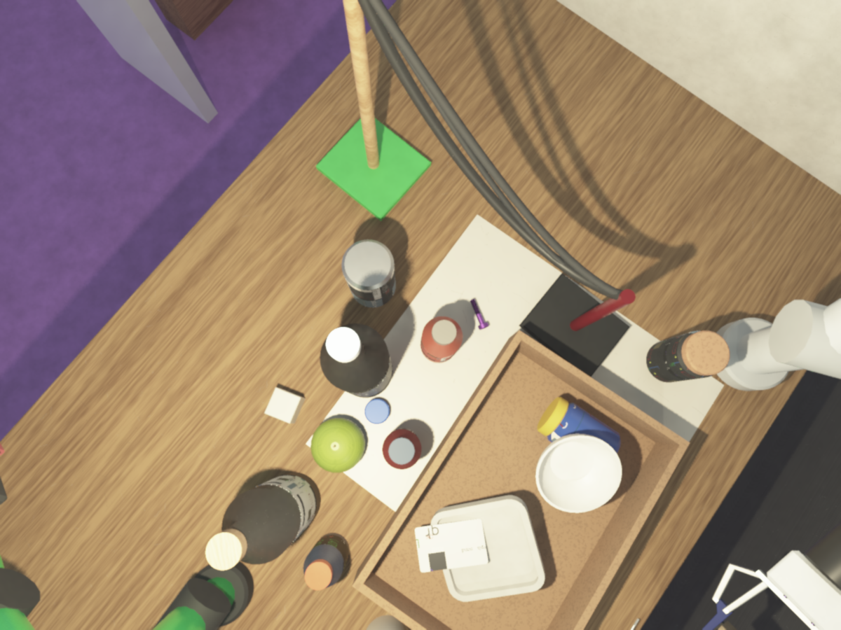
From the camera's viewpoint, the farther of the bottle at pixel x=265, y=521 and the jar at pixel x=688, y=357 is the jar.
From the camera's viewpoint, the farther of the block at pixel x=284, y=405 and point x=264, y=1 is point x=264, y=1.
From the camera's viewpoint, the farther of point x=342, y=330 and the card at pixel x=450, y=545 is the card at pixel x=450, y=545.
From the camera's viewpoint, the farther of point x=34, y=271 and point x=455, y=444 is point x=34, y=271.
From the camera's viewpoint, the farther of point x=406, y=558 and point x=671, y=136 is point x=671, y=136.
The range from the camera to point x=654, y=356 is 79.3 cm.
Taking depth into account, the jar at pixel x=688, y=357 and the card at pixel x=450, y=545 are 37.8 cm apart.
